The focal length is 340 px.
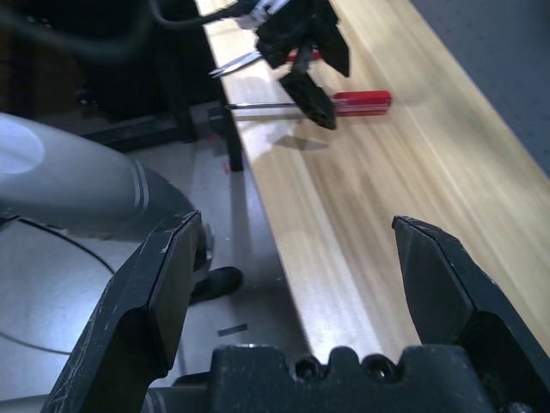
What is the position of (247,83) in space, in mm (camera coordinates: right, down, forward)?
(-26, -142, 399)

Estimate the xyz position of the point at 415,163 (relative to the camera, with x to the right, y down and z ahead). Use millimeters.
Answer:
(152, -43, 354)

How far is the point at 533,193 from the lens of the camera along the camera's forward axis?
1.118ft

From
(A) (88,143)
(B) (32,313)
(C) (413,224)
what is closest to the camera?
(C) (413,224)

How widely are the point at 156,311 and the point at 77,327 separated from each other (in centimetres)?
97.4

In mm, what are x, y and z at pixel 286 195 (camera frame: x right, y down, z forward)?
(17, -9, 334)

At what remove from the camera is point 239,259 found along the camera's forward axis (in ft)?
3.113

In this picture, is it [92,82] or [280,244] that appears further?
[92,82]

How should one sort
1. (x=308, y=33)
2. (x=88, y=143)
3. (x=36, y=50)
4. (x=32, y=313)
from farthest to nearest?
(x=36, y=50), (x=32, y=313), (x=88, y=143), (x=308, y=33)

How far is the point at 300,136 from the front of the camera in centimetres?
36.6

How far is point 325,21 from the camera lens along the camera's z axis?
0.281 m

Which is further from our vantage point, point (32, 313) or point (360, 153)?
point (32, 313)

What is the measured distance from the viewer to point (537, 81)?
0.335m

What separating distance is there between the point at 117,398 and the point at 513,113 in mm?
444

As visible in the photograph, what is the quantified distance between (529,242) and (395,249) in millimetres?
129

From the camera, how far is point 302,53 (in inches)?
11.14

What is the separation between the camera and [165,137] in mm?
1065

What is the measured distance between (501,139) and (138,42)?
0.864m

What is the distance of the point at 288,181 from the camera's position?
1.119 feet

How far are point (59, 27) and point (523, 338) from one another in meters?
1.014

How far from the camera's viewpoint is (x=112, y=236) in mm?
396

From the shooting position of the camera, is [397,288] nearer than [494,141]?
Yes

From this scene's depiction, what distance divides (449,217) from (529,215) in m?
0.080
